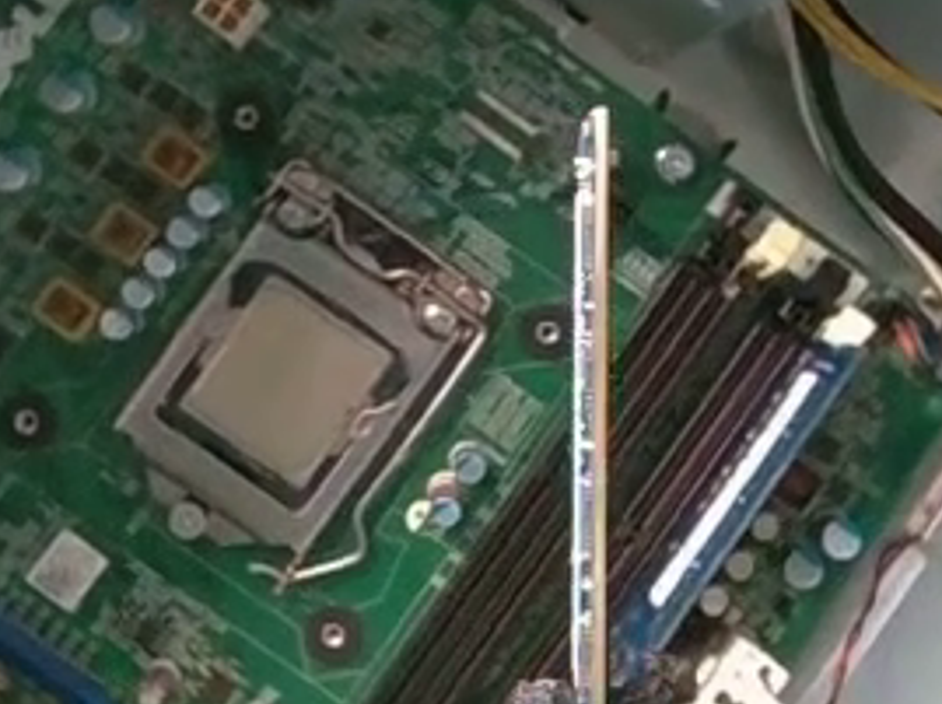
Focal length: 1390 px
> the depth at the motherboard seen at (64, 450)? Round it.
Approx. 28 cm.
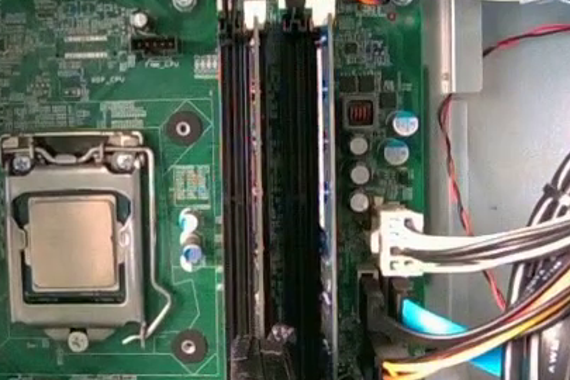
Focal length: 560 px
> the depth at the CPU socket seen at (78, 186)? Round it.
Approx. 19 cm.
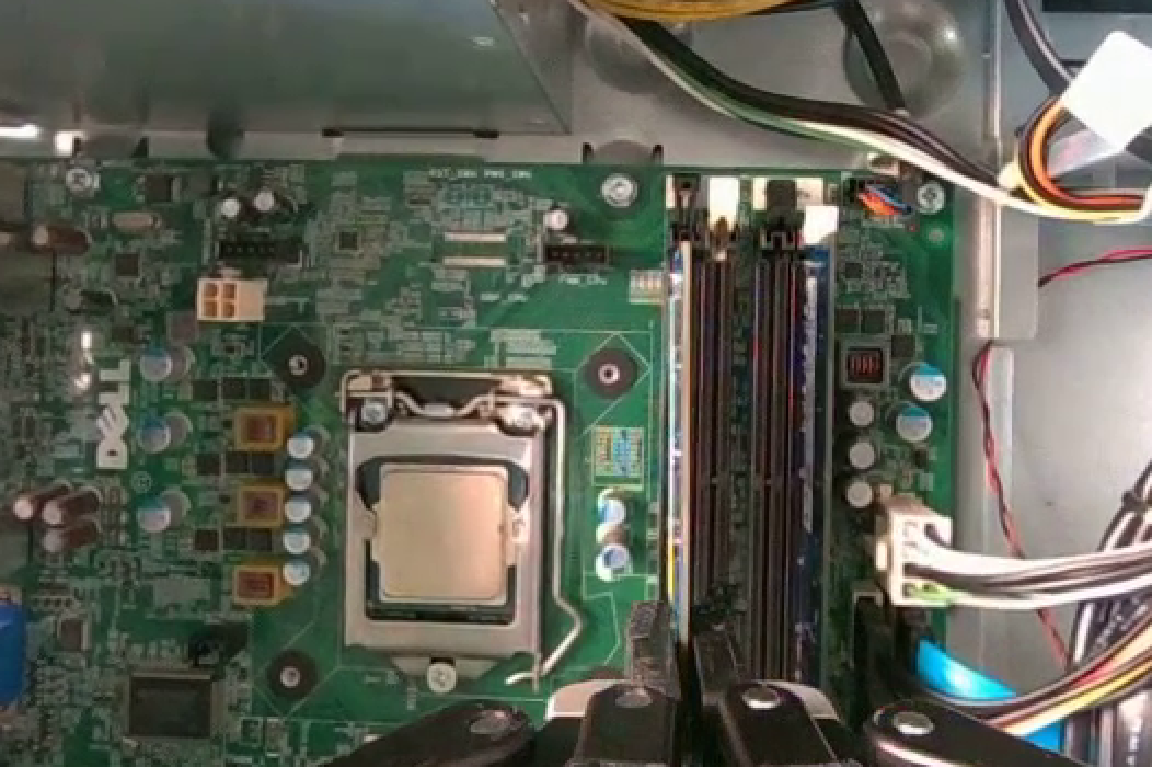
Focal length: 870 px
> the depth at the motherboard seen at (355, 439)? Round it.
Approx. 20 cm.
